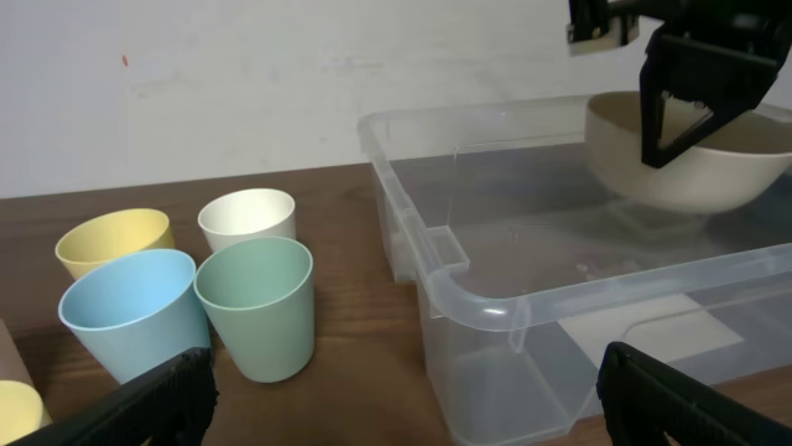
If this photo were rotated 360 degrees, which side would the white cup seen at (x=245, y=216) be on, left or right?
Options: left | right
left
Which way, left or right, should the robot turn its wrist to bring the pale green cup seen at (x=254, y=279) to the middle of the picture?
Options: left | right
left
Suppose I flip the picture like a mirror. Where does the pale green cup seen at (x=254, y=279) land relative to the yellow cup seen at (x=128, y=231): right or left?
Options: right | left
left
